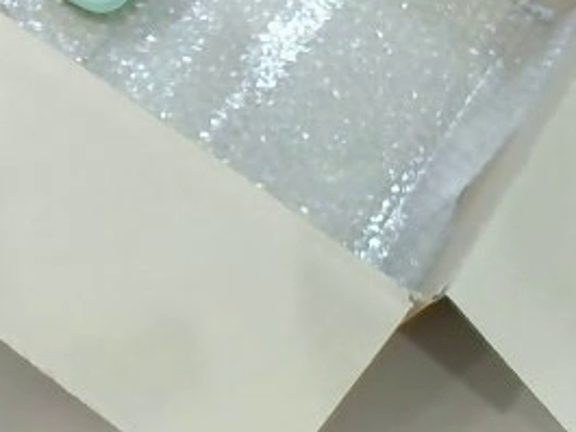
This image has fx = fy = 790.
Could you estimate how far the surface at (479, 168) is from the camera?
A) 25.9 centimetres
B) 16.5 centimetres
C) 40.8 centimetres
C)

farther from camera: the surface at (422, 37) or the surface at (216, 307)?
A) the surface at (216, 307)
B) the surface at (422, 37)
B)

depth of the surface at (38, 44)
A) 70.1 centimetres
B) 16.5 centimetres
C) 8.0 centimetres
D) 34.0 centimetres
D)

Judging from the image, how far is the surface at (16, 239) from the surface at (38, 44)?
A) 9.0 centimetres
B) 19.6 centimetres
A)

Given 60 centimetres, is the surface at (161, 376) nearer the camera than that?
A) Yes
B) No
A)

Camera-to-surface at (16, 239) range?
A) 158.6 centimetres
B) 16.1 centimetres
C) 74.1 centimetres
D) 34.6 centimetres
D)

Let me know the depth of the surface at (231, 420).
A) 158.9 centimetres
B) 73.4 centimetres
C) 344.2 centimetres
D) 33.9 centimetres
D)

